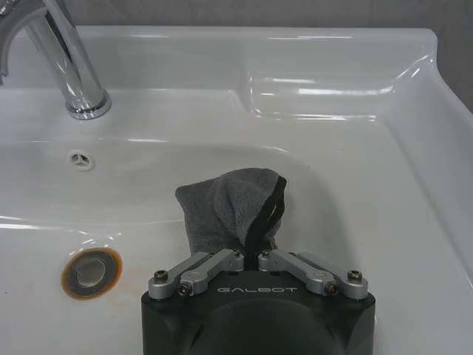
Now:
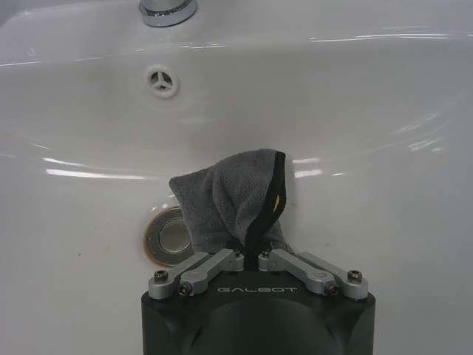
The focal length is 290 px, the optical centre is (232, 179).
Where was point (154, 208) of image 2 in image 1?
[72, 252]
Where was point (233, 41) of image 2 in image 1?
[131, 139]
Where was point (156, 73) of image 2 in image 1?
[76, 154]
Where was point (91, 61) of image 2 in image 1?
[23, 143]
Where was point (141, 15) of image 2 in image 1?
[67, 111]
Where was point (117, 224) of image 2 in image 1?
[39, 266]
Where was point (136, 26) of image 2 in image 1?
[61, 119]
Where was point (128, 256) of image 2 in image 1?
[47, 292]
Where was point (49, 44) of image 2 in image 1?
out of view
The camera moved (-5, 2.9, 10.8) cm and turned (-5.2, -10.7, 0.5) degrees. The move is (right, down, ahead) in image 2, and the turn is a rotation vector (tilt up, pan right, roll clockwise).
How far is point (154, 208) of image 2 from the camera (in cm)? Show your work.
Same point in image 1: (72, 252)
Lens distortion: small
Without the rotation = (72, 252) rotated by (5.2, 10.7, -0.5) degrees = (139, 221)
Shift in x = 139 - 154 = -15 px
Pixels from centre = 139 - 232 = -93 px
Depth = (focal length * move right - pixels from centre * move ahead) / shift = (290 * (-5) - (-93) * 10.8) / (-15) = (-1450 - (-1004.4)) / (-15) = -445.6 / (-15) = 29.7 cm
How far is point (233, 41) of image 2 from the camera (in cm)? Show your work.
Same point in image 1: (131, 139)
Lens distortion: small
Without the rotation = (131, 139) rotated by (5.2, 10.7, -0.5) degrees = (187, 115)
Shift in y = 115 - 41 = 74 px
Pixels from centre = 115 - 179 = -64 px
Depth = (focal length * move down - pixels from centre * move ahead) / shift = (290 * 2.9 - (-64) * 10.8) / 74 = (841 - (-691.2)) / 74 = 1532.2 / 74 = 20.7 cm
